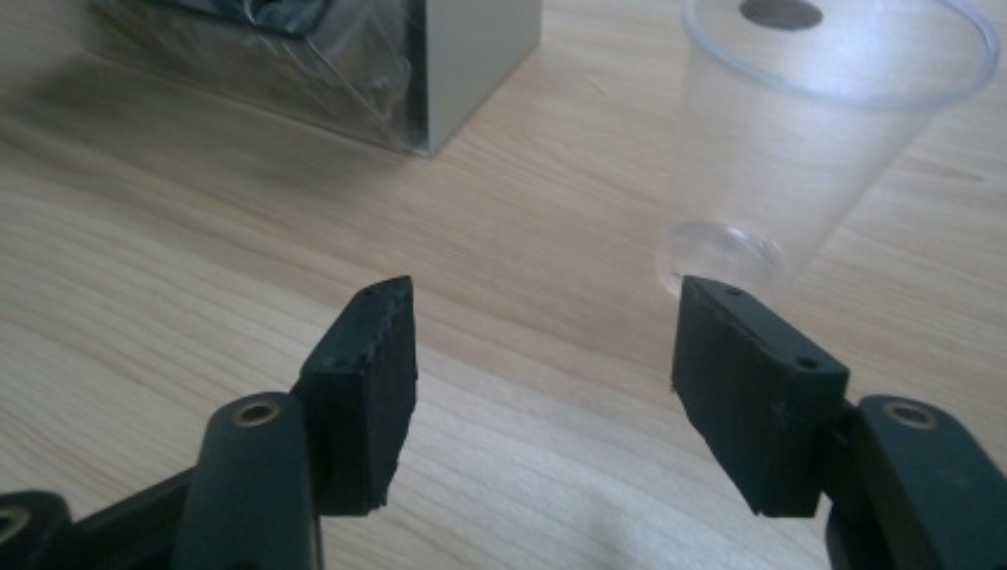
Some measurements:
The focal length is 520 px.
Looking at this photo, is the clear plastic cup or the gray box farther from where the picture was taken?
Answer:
the gray box
